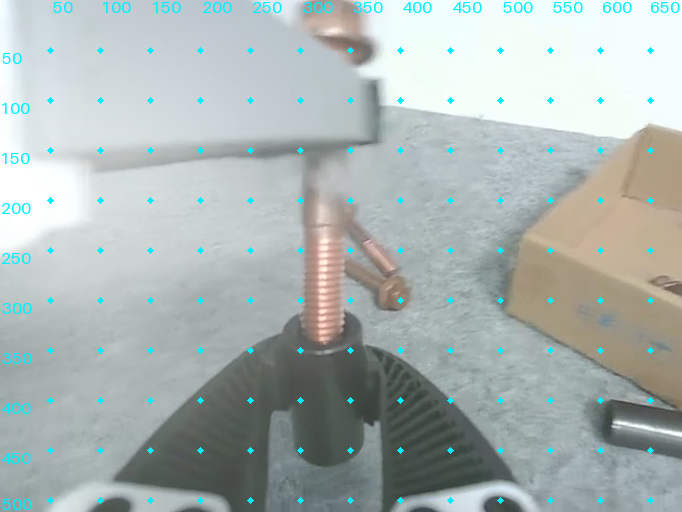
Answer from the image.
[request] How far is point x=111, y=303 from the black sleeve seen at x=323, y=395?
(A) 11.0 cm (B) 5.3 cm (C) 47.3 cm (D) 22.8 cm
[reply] D
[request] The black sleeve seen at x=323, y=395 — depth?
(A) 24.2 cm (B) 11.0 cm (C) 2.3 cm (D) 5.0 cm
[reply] B
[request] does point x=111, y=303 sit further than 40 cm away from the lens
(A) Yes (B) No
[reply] B
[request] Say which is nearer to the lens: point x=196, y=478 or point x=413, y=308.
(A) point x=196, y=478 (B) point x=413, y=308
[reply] A
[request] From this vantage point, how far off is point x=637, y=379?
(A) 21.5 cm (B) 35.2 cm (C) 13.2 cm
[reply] A
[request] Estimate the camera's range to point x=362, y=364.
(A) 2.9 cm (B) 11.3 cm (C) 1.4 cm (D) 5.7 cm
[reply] B
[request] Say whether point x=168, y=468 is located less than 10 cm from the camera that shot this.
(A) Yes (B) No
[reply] A
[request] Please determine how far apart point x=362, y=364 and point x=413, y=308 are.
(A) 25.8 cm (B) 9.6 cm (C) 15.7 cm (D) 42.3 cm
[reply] C
